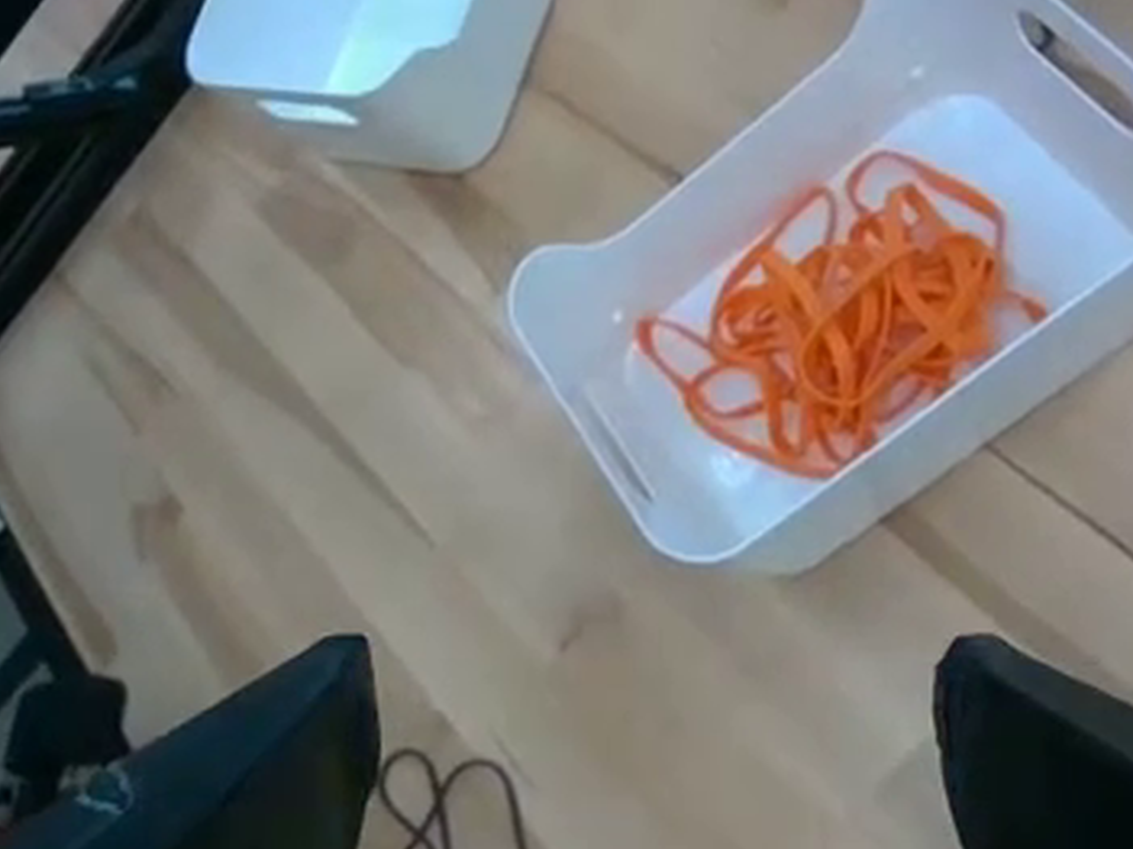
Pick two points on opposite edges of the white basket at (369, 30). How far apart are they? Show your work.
Real size ≈ 16.0 cm
Edge pixels: (188, 53), (527, 53)
Size in the image = 527 − 188 = 339 px
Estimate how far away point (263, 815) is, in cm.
7.5
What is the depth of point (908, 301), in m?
0.356
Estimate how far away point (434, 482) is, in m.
0.473
